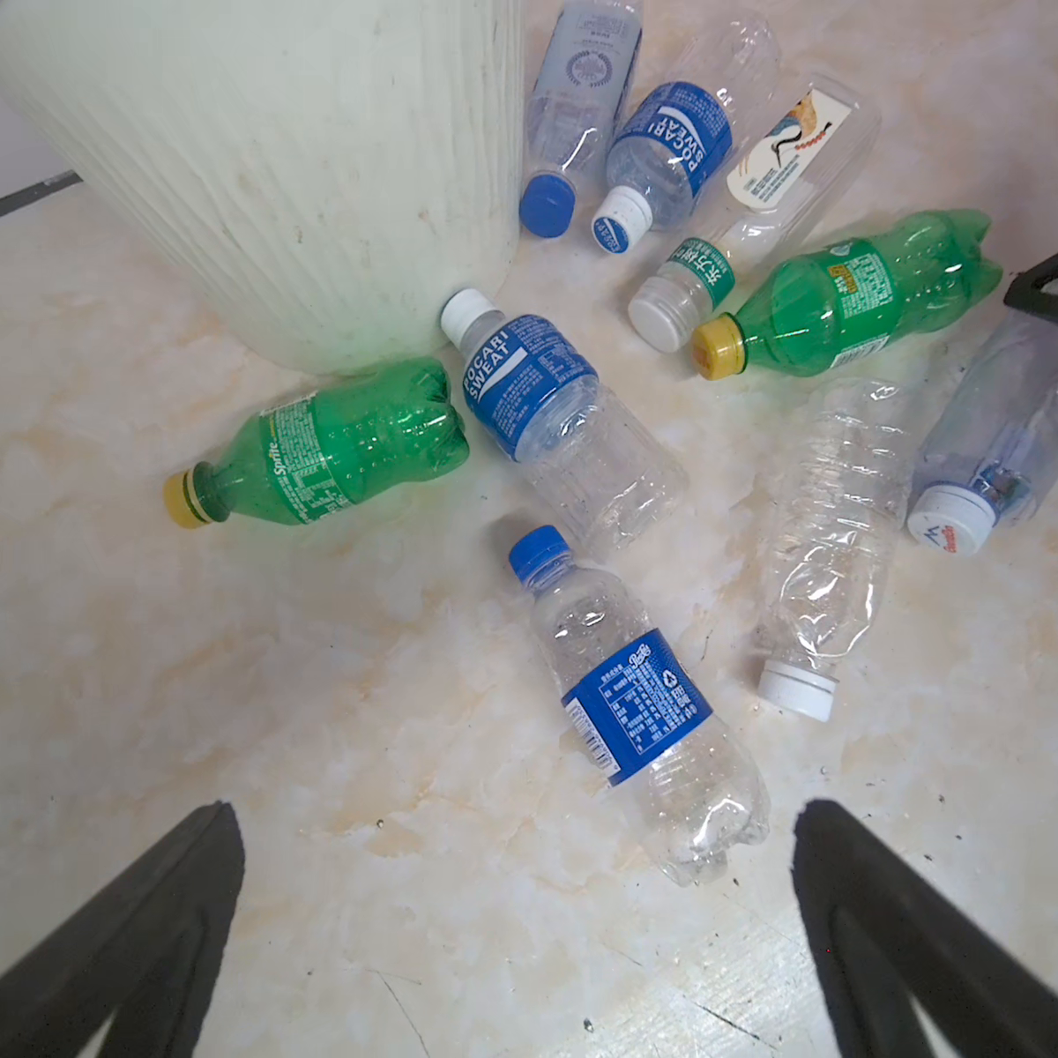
### Which half, bottom or top, does the green bottle located at [880, 288] occupy after the frame is given a three-quarter turn clockwise?
top

### If you scanned the image starting at its left edge, which would you reach last, the blue cap located at [550, 196] or the green bottle located at [880, 288]?
the green bottle

